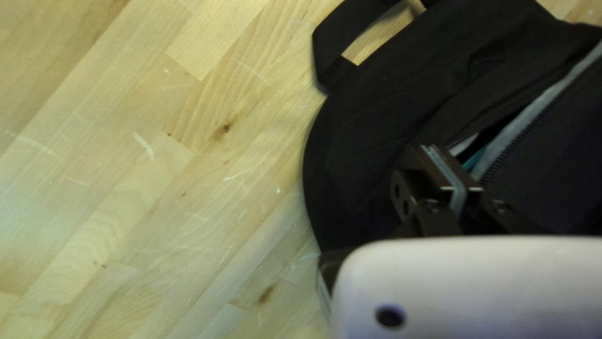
distance camera the spot at pixel 486,239
Answer: 9.2 centimetres
Tell me if the spot at pixel 25,266 is farther away than the spot at pixel 377,271. Answer yes or no.
Answer: yes
Range to the spot at pixel 403,119?
Answer: 25.9 centimetres
Now determine: the spot at pixel 261,188 or the spot at pixel 166,162, which is farther from the camera?
Answer: the spot at pixel 261,188
The spot at pixel 436,29 is how far from the camera?
Answer: 25.5 centimetres
